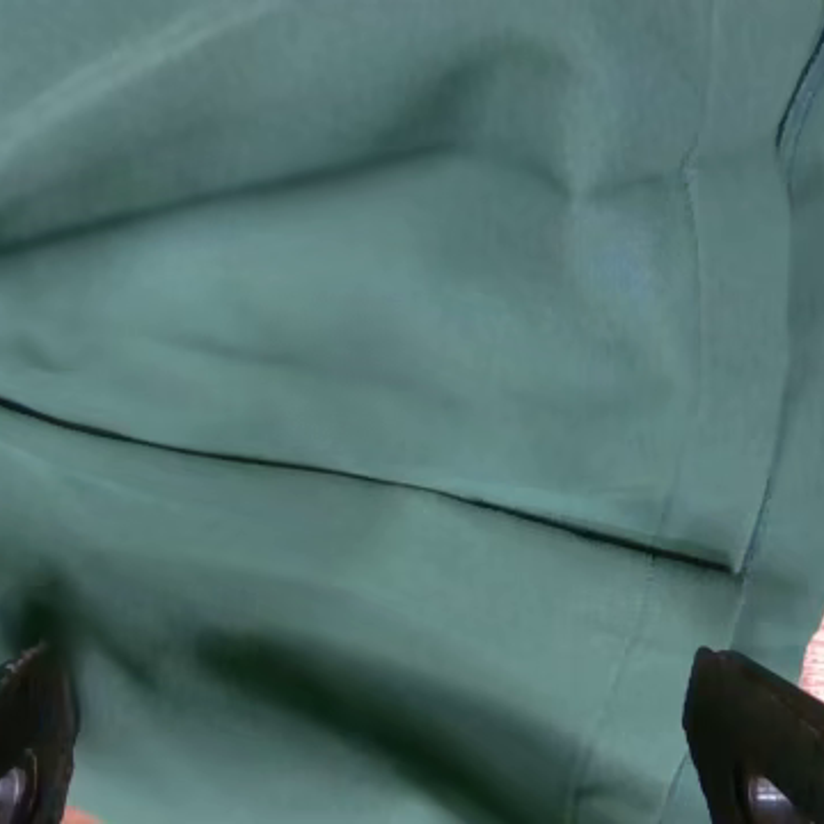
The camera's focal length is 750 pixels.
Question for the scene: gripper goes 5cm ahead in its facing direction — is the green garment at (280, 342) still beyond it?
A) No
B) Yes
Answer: B)
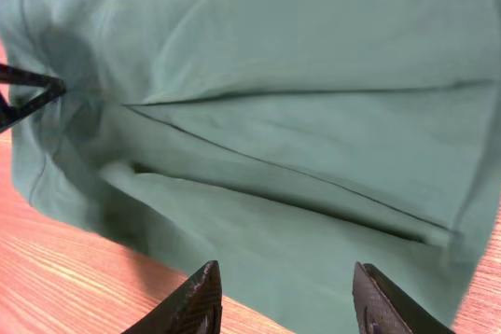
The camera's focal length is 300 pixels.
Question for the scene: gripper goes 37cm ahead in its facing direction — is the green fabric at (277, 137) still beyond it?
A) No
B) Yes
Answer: A)
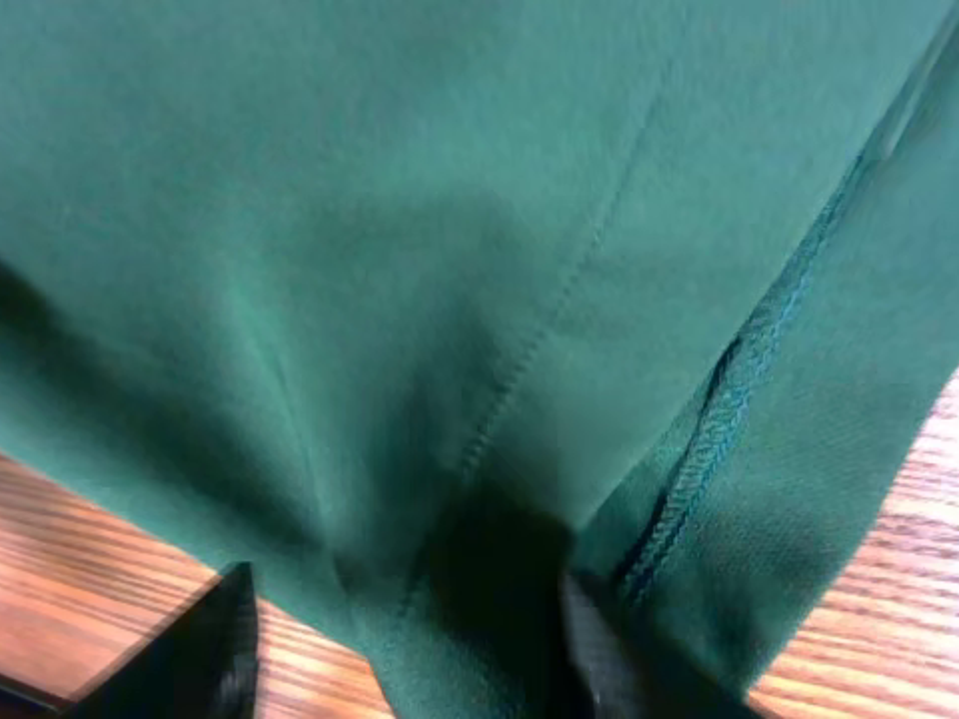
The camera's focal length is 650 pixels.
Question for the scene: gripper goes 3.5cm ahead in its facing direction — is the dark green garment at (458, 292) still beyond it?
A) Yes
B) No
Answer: B)
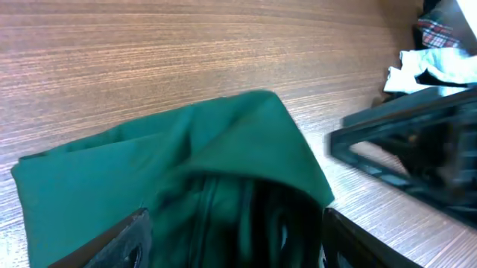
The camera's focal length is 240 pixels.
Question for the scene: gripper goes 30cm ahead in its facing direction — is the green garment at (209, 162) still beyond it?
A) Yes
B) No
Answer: B)
